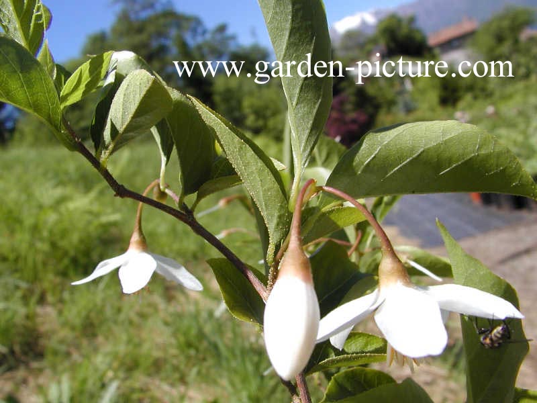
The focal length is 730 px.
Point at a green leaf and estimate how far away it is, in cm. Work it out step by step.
Location: (252, 174)
Edge pixels: (190, 97), (286, 235)
Size in pixels = sqrt((286 - 190)**2 + (235 - 97)**2) = 168 px
Physical size ~ 2.7 cm
Depth = focal length * physical size / size in pixels = 730 * 2.7 / 168 = 11.7 cm
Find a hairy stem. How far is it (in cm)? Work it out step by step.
Location: (171, 211)
Edge pixels: (64, 125), (266, 288)
Size in pixels = sqrt((266 - 64)**2 + (288 - 125)**2) = 260 px
Physical size ~ 4.7 cm
Depth = focal length * physical size / size in pixels = 730 * 4.7 / 260 = 13.2 cm
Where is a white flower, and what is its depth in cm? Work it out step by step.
Location: (411, 311)
Edge pixels: (321, 320), (512, 305)
Size in pixels = sqrt((512 - 321)**2 + (320 - 305)**2) = 192 px
Physical size ~ 2.9 cm
Depth = focal length * physical size / size in pixels = 730 * 2.9 / 192 = 11.0 cm
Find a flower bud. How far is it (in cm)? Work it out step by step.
Location: (292, 315)
Edge pixels: (286, 379), (297, 240)
Size in pixels = sqrt((297 - 286)**2 + (379 - 240)**2) = 139 px
Physical size ~ 2.0 cm
Depth = focal length * physical size / size in pixels = 730 * 2.0 / 139 = 10.5 cm
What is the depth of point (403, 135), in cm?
11.2
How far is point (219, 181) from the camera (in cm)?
13.7
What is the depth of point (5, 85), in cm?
12.1
